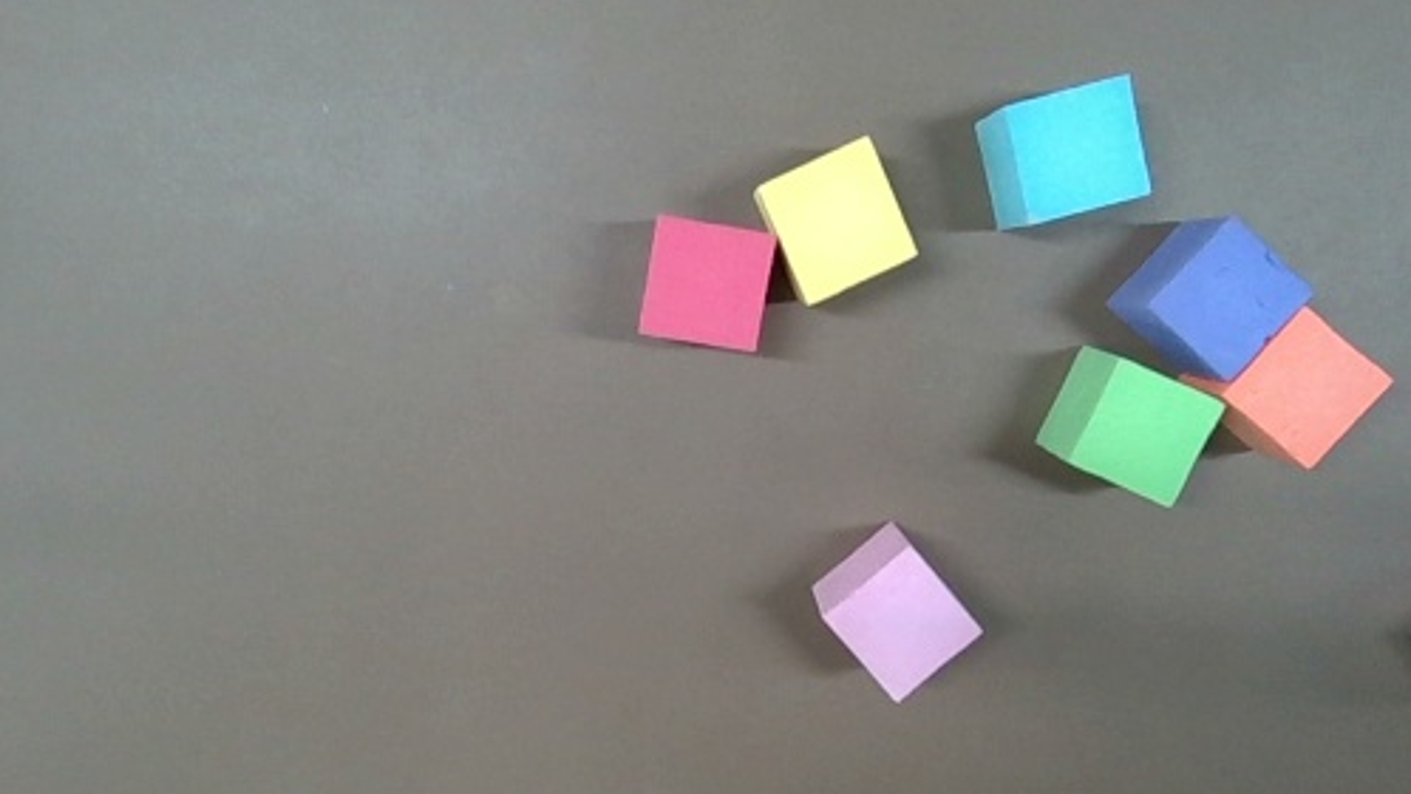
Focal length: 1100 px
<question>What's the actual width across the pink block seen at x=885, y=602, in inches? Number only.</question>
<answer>2.9</answer>
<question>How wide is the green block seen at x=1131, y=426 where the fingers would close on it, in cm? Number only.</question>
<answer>7.5</answer>
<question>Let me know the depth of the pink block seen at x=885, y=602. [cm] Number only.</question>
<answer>57.6</answer>
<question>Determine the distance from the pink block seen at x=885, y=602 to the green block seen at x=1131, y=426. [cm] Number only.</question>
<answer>15.3</answer>
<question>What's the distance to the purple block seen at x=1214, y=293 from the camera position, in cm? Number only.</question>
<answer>54.2</answer>
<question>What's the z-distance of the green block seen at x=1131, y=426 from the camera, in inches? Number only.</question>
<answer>21.9</answer>
